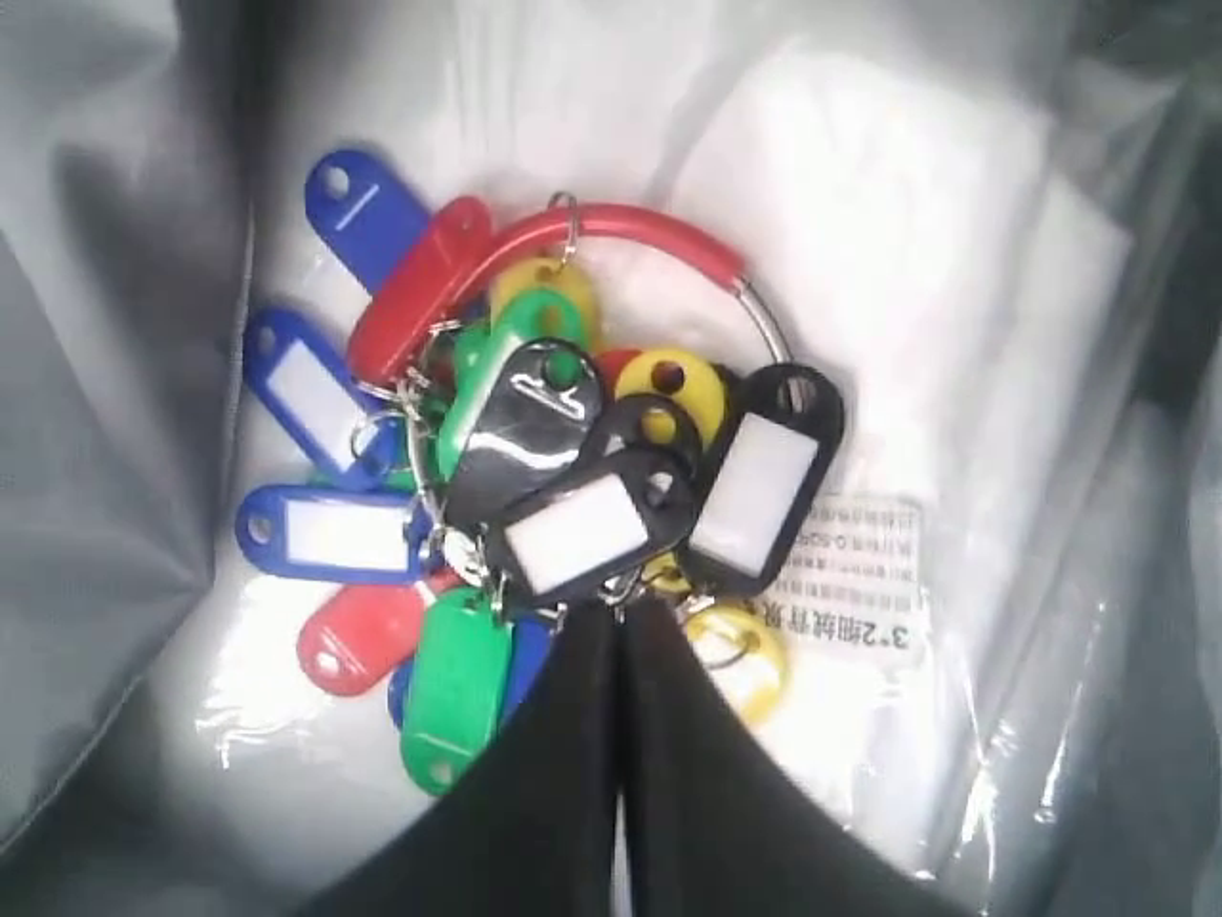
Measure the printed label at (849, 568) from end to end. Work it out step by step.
Physical size ≈ 3.0 cm
Edge pixels: (833, 648), (864, 497)
Size in the image = √((864 - 833)² + (648 - 497)²) = 154 px
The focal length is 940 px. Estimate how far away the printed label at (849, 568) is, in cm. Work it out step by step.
Depth = focal length · physical size / size in the image = 940 · 3.0 / 154 = 18.3 cm
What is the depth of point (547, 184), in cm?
19.8
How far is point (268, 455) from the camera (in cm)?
21.8
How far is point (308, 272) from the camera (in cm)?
21.3
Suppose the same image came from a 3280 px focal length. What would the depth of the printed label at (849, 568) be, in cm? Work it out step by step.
Depth = focal length · physical size / size in the image = 3280 · 3.0 / 154 = 63.9 cm
